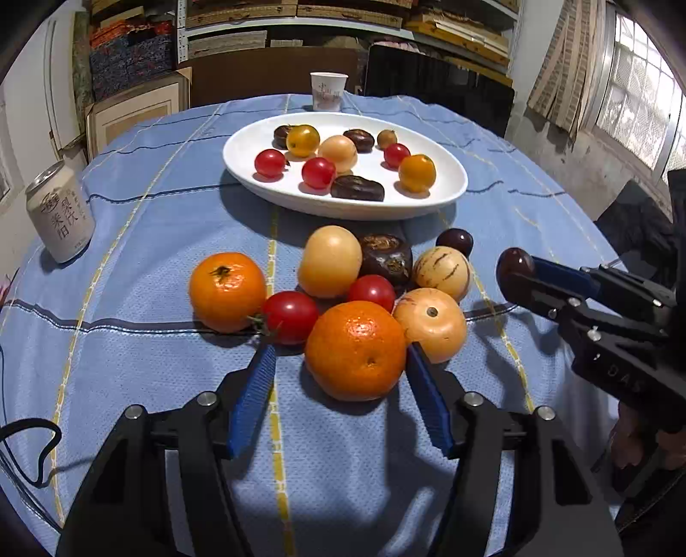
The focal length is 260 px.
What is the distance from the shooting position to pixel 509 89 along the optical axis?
104.5 cm

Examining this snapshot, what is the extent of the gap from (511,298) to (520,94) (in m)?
1.888

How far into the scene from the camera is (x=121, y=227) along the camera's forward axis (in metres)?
0.189

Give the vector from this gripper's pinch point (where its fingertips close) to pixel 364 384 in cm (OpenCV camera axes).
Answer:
(1.1, 0.7, -2.8)

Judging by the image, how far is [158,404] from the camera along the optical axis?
0.351 feet

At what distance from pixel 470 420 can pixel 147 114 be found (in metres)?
1.492

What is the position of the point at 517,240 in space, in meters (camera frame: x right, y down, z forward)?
(0.186, -0.045, 0.228)

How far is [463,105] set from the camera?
3.784 ft

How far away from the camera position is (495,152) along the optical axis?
42.0cm

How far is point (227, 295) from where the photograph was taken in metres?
0.121

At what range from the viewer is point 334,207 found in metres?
0.171

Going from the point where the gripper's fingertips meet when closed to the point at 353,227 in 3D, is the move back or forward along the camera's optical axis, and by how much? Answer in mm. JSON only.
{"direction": "forward", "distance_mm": 82}

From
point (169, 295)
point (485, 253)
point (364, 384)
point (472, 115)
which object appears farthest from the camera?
point (472, 115)

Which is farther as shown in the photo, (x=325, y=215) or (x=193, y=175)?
(x=193, y=175)

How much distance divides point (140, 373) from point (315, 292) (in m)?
0.117

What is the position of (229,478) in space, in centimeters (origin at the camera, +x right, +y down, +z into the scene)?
(-5.2, 9.3, 9.1)

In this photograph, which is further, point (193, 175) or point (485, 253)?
point (193, 175)

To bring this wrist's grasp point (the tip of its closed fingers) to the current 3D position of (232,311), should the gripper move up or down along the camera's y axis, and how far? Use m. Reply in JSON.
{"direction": "up", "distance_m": 0.020}

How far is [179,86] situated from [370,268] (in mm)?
1351

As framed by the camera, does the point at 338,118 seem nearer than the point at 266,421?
No

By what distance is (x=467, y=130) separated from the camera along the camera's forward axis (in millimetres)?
480

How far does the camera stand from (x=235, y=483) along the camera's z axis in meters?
0.090

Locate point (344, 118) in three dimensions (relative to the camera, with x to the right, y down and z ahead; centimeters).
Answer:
(0.8, -23.5, 32.7)

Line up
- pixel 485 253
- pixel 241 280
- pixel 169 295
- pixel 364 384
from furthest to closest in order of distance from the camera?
pixel 485 253 → pixel 169 295 → pixel 241 280 → pixel 364 384

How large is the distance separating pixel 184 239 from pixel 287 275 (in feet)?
0.318

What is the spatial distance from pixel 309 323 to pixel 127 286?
14.5cm

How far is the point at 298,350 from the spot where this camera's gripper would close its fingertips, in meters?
0.025
